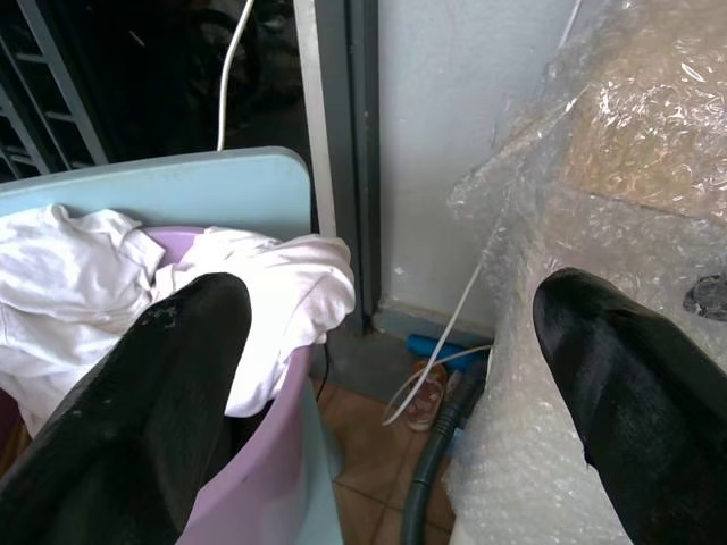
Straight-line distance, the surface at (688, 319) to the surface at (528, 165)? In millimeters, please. roughly 79 millimeters
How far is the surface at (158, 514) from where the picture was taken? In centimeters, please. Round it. Roughly 6 centimeters.
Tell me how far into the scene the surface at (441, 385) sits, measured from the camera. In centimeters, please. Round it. Approximately 92 centimeters.
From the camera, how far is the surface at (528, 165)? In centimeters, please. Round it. Close to 18 centimeters.
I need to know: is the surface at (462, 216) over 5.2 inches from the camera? Yes
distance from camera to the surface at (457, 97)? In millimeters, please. 714 millimeters or so.
